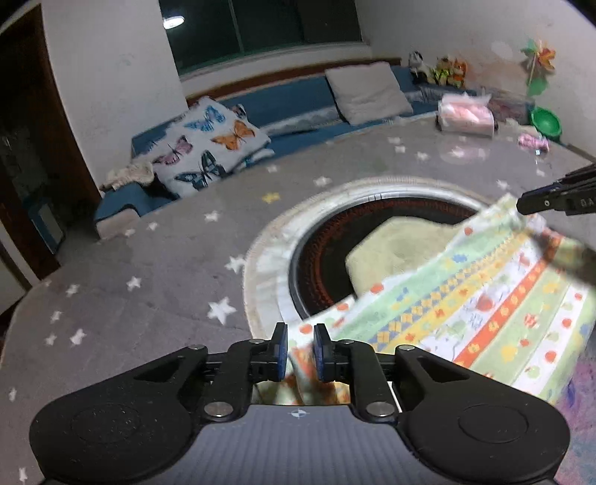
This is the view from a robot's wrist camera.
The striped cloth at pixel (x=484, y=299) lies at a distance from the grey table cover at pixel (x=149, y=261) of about 35.4 centimeters.
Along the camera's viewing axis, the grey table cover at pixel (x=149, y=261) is 31.4 centimeters out.
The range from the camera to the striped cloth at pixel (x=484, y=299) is 16.3 centimeters.
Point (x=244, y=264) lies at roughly 27.2 centimeters from the camera.
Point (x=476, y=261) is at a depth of 19.7 centimeters.
